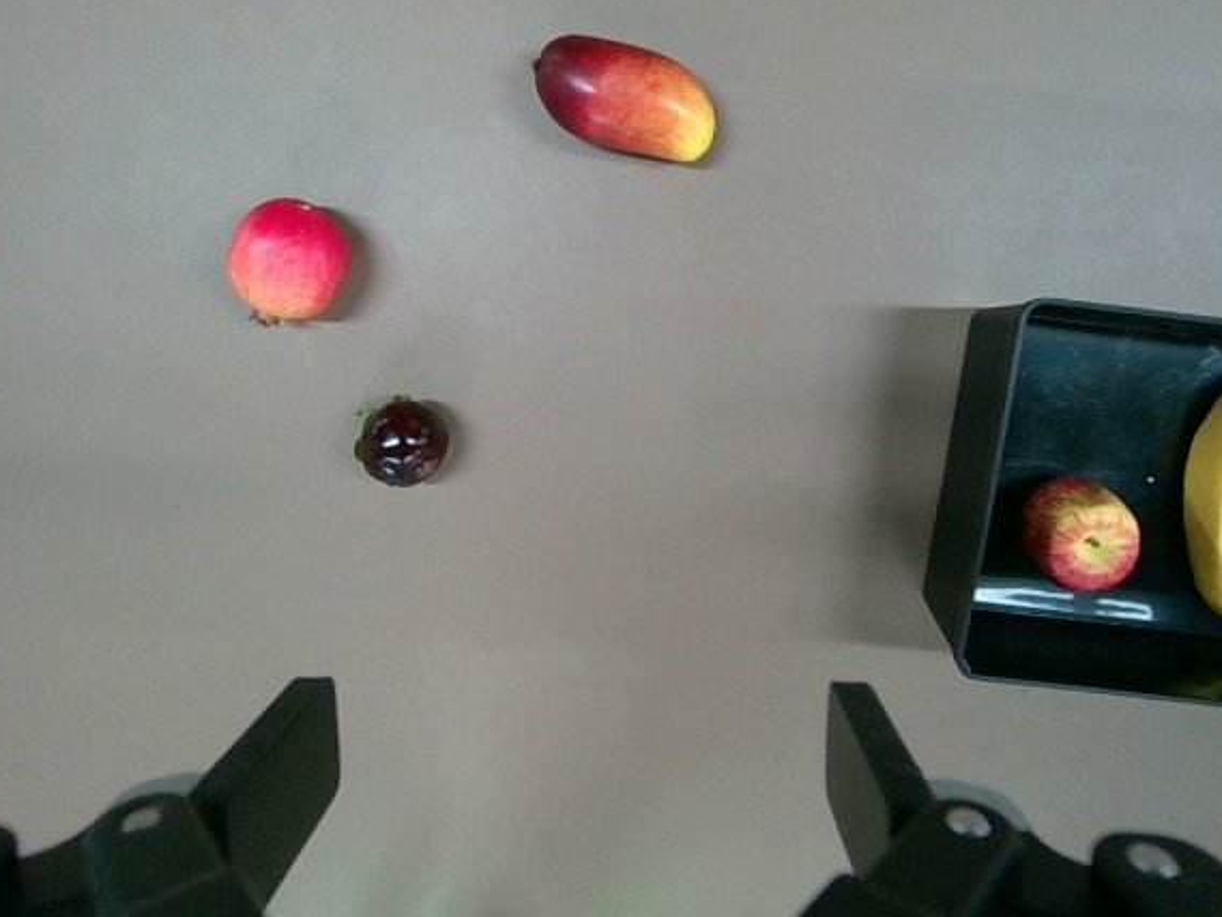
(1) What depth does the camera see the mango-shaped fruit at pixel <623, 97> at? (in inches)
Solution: 20.3 inches.
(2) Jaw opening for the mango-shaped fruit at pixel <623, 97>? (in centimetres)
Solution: 6.5 centimetres.
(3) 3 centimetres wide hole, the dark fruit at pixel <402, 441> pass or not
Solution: No.
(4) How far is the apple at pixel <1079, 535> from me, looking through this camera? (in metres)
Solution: 0.542 metres.
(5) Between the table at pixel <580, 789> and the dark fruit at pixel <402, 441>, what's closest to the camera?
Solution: The dark fruit.
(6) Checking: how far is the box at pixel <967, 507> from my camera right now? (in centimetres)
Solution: 54.2 centimetres.
